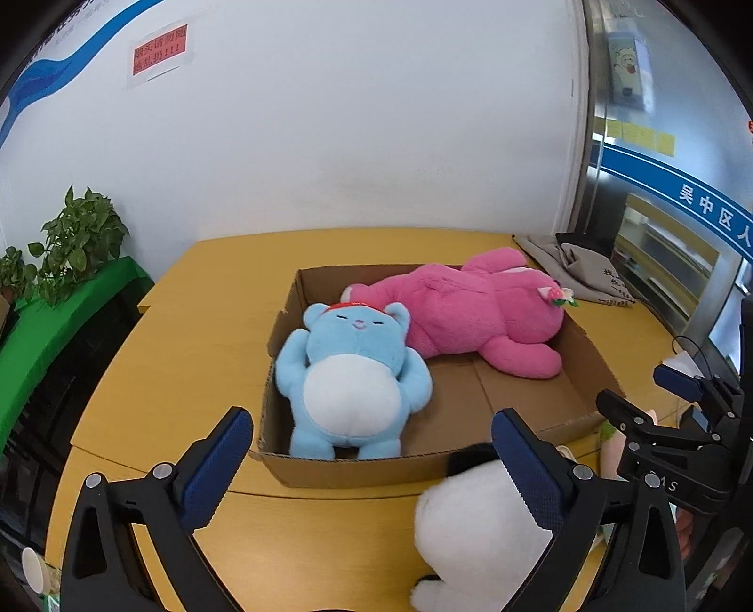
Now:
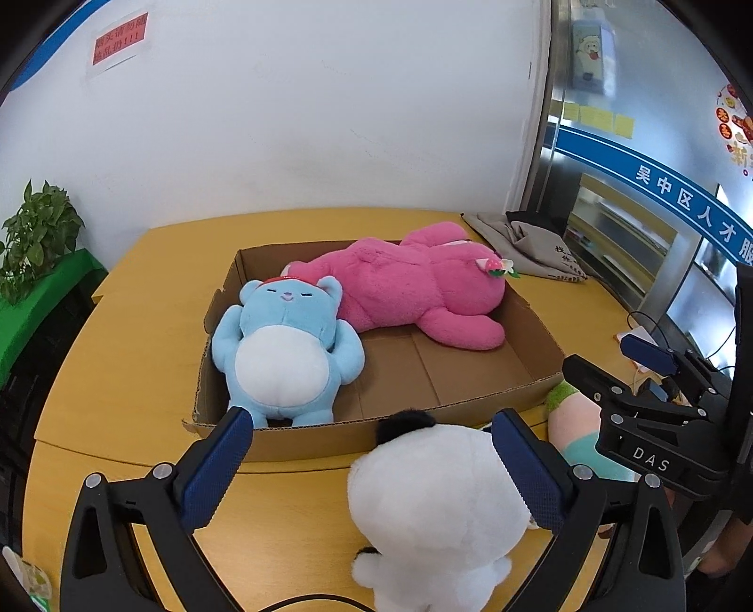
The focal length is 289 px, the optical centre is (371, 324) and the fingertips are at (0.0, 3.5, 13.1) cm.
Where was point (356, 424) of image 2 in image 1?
[430, 457]
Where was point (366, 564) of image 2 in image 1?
[427, 591]
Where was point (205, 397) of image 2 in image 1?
[271, 424]
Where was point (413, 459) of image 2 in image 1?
[478, 489]
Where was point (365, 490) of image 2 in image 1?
[433, 520]
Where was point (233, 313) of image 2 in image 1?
[298, 338]
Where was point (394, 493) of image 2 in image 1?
[457, 522]
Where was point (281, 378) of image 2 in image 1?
[354, 409]
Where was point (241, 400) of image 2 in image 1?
[307, 428]
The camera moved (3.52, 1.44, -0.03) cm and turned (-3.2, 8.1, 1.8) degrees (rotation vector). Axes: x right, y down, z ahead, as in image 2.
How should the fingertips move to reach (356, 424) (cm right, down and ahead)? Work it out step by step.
In image 1: (430, 457)
Lens distortion: too large to triangulate
Depth by eye: about 24.6 cm
Right of the camera: about -1.4 cm
Down from the camera: about 8.9 cm
From the fingertips = (right, down, depth) - fingertips = (-1.4, 8.9, 24.6) - (0.0, 3.5, 13.1) = (-1.4, 5.4, 11.5) cm
Between the fingers? no
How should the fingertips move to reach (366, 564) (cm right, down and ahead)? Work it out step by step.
In image 1: (427, 591)
Lens distortion: too large to triangulate
Depth by eye: about 18.1 cm
Right of the camera: about -0.4 cm
Down from the camera: about 20.3 cm
From the fingertips = (right, down, depth) - fingertips = (-0.4, 20.3, 18.1) - (0.0, 3.5, 13.1) = (-0.4, 16.8, 5.0) cm
Between the fingers? no
